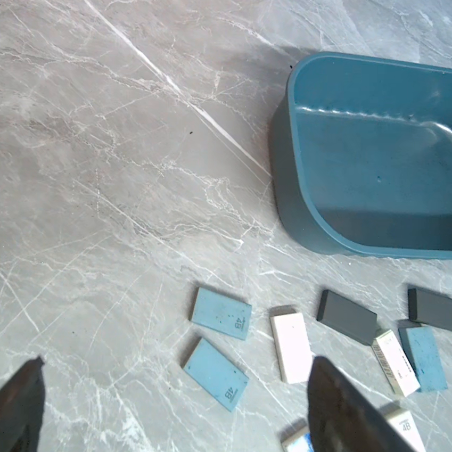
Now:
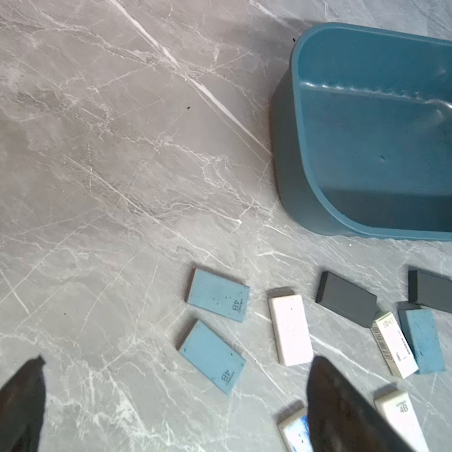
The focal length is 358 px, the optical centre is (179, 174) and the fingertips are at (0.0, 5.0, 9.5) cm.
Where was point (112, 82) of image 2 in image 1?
[118, 109]
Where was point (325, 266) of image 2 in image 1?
[325, 285]
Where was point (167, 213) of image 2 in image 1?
[171, 234]
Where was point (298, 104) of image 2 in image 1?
[295, 128]
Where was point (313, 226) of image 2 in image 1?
[313, 245]
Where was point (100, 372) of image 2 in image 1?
[107, 389]
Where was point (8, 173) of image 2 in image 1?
[20, 196]
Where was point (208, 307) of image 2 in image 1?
[212, 325]
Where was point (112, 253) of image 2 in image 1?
[118, 272]
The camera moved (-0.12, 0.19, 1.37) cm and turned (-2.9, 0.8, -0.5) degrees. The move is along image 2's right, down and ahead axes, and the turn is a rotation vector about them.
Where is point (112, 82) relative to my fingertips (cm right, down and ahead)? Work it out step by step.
In image 1: (118, 109)
Lens distortion: small
Without the rotation = (118, 109) rotated by (2.9, -0.8, 0.5) degrees = (113, 89)
Parallax in y = 89 − 82 = 7 px, too small to triangulate
Estimated depth ≈ 31.0 cm
Right of the camera ≈ -5.8 cm
Down from the camera ≈ -7.5 cm
From the fingertips = (right, down, depth) − fingertips = (-5.8, -7.5, 31.0) − (0.0, 5.0, 9.5) = (-5.8, -12.5, 21.5) cm
Between the fingers? no
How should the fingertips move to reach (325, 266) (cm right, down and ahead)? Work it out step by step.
In image 1: (325, 285)
Lens distortion: small
Without the rotation = (325, 285) rotated by (2.9, -0.8, 0.5) degrees = (316, 266)
Parallax in x = 316 − 325 = -9 px, too small to triangulate
Estimated depth ≈ 29.5 cm
Right of the camera ≈ 12.0 cm
Down from the camera ≈ 7.1 cm
From the fingertips = (right, down, depth) − fingertips = (12.0, 7.1, 29.5) − (0.0, 5.0, 9.5) = (12.0, 2.1, 20.0) cm
Between the fingers? no
